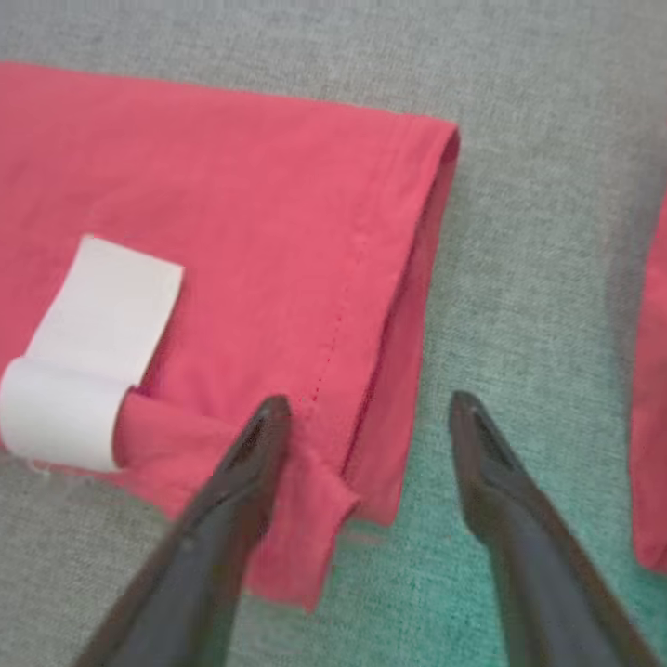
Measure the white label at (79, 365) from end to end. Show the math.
Real size: about 5.9 cm
Endpoints: (46, 463), (121, 246)
Size in the image = sqrt((121 - 46)^2 + (463 - 246)^2) = 230 px
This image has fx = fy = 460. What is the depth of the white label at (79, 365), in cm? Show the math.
Distance from the camera = focal length * real size / size in the image = 460 * 5.9 / 230 = 11.8 cm
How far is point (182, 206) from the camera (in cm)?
12.6
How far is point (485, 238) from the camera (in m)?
0.128
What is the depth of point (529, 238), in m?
0.128
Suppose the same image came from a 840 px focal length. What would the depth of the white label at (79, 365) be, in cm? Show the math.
Distance from the camera = focal length * real size / size in the image = 840 * 5.9 / 230 = 21.5 cm
